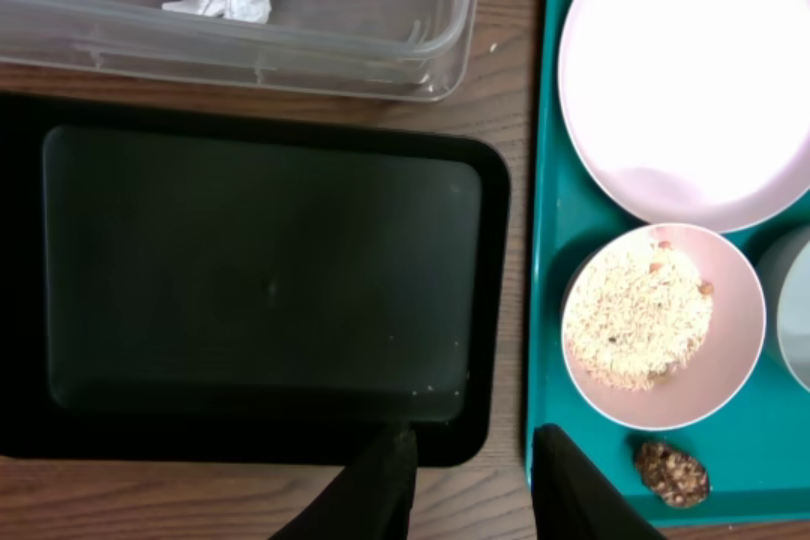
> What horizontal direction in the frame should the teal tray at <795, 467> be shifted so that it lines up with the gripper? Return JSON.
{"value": "left"}
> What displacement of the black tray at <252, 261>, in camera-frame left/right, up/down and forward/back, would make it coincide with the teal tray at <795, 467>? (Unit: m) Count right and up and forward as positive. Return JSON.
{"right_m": 0.365, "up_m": -0.148, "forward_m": 0.062}
